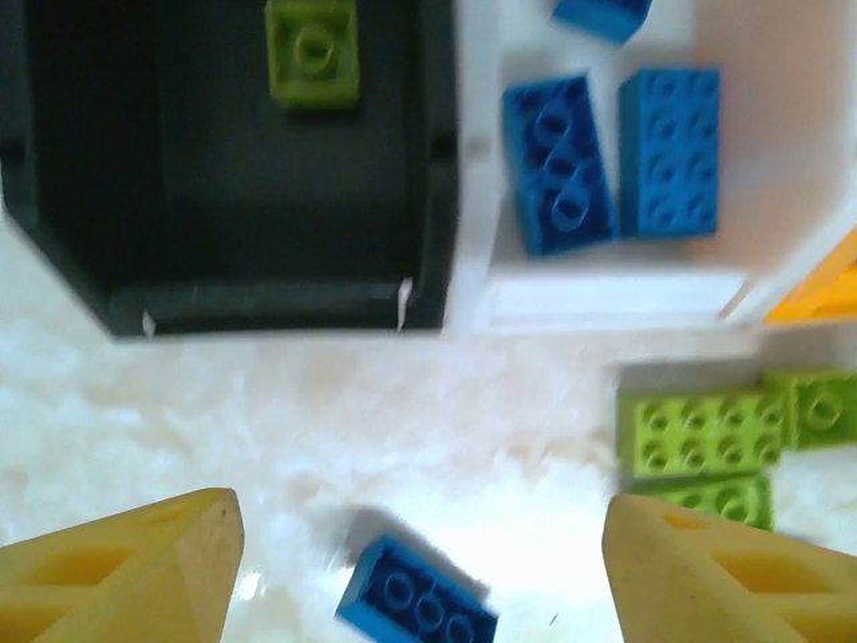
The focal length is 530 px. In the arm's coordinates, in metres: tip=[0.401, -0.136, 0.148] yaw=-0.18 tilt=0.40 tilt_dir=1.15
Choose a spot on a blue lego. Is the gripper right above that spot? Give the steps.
Blue lego: pixel (415, 596)
Where the gripper would land: (393, 385)
Gap right in the image ≈ 0.009 m
Gap up in the image ≈ -0.087 m
Image right, in the arm's axes = (cos(yaw), sin(yaw)) = (cos(-0.18), sin(-0.18)) = (0.984, -0.179)
Image up, in the arm's axes = (-sin(yaw), cos(yaw)) = (0.179, 0.984)
Move = gap right × image right + gap up × image up = 0.009 × (0.984, -0.179) + (-0.087) × (0.179, 0.984) = (-0.007, -0.087) m
New position = tip + move = (0.401, -0.136) + (-0.007, -0.087) = (0.394, -0.223) m
Length of the move = √((-0.007)² + (-0.087)²) = 0.087 m
Lined up (within 0.02 m)? 0.087 ≥ 0.02, so no
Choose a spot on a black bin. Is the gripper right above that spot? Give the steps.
Black bin: pixel (268, 311)
Where the gripper would land: (393, 385)
Gap right in the image ≈ -0.044 m
Gap up in the image ≈ 0.034 m
Image right, in the arm's axes = (cos(yaw), sin(yaw)) = (cos(-0.18), sin(-0.18)) = (0.984, -0.179)
Image up, in the arm's axes = (-sin(yaw), cos(yaw)) = (0.179, 0.984)
Move = gap right × image right + gap up × image up = -0.044 × (0.984, -0.179) + 0.034 × (0.179, 0.984) = (-0.037, 0.041) m
New position = tip + move = (0.401, -0.136) + (-0.037, 0.041) = (0.364, -0.095) m
Length of the move = √((-0.037)² + 0.041²) = 0.055 m
Lined up (within 0.02 m)? 0.055 ≥ 0.02, so no
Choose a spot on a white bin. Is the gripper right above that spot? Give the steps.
White bin: pixel (616, 295)
Where the gripper would land: (393, 385)
Gap right in the image ≈ 0.077 m
Gap up in the image ≈ 0.039 m
Image right, in the arm's axes = (cos(yaw), sin(yaw)) = (cos(-0.18), sin(-0.18)) = (0.984, -0.179)
Image up, in the arm's axes = (-sin(yaw), cos(yaw)) = (0.179, 0.984)
Move = gap right × image right + gap up × image up = 0.077 × (0.984, -0.179) + 0.039 × (0.179, 0.984) = (0.083, 0.025) m
New position = tip + move = (0.401, -0.136) + (0.083, 0.025) = (0.484, -0.111) m
Length of the move = √(0.083² + 0.025²) = 0.087 m
Lined up (within 0.02 m)? 0.087 ≥ 0.02, so no
